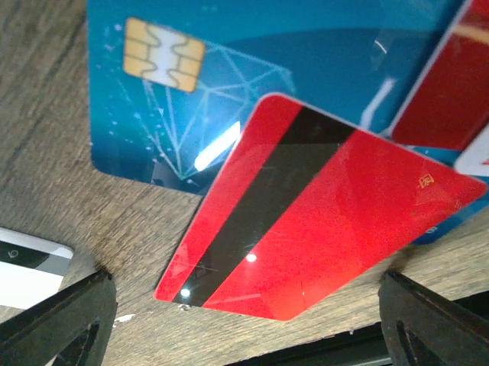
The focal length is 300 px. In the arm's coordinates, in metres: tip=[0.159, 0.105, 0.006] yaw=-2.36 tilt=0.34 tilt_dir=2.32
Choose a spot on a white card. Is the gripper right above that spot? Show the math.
White card: at (472, 162)
Where the gripper would land: (248, 285)
Gap right in the image ≈ 0.043 m
Gap up in the image ≈ 0.055 m
Image right, in the arm's axes = (cos(yaw), sin(yaw)) = (cos(-2.36), sin(-2.36)) = (-0.710, -0.704)
Image up, in the arm's axes = (-sin(yaw), cos(yaw)) = (0.704, -0.710)
Move = gap right × image right + gap up × image up = 0.043 × (-0.710, -0.704) + 0.055 × (0.704, -0.710) = (0.008, -0.069) m
Target = tip + move = (0.159, 0.105) + (0.008, -0.069) = (0.167, 0.036) m
Length of the move = √(0.008² + (-0.069)²) = 0.069 m
Lined up (within 0.02 m)? 0.069 ≥ 0.02, so no
